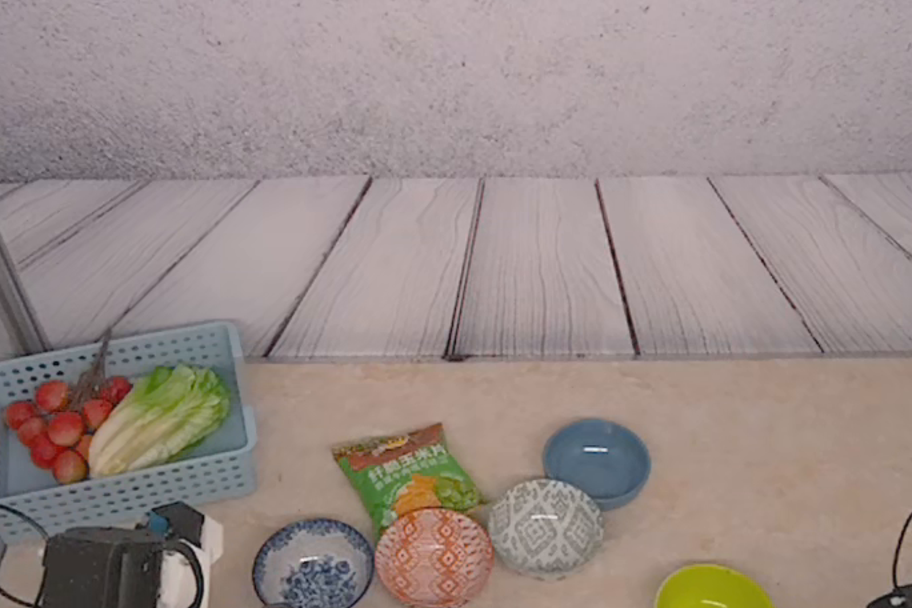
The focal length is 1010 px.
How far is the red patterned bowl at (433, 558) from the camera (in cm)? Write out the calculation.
Edges: (376, 558), (490, 558)
True span ~ 11.5 cm
Span in pixels = 490 - 376 = 114 px
Depth = focal length * true span / span in pixels = 1010 * 11.5 / 114 = 101.9 cm
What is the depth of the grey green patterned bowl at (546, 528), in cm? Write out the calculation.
Edges: (524, 573), (569, 483)
True span ~ 10.6 cm
Span in pixels = sqrt((569 - 524)**2 + (573 - 483)**2) = 101 px
Depth = focal length * true span / span in pixels = 1010 * 10.6 / 101 = 106.0 cm
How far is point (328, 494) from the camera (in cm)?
111.1
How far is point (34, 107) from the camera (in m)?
1.018
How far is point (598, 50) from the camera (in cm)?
97.4
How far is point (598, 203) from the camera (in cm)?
110.7
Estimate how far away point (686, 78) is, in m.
0.994
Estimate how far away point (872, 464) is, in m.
1.141
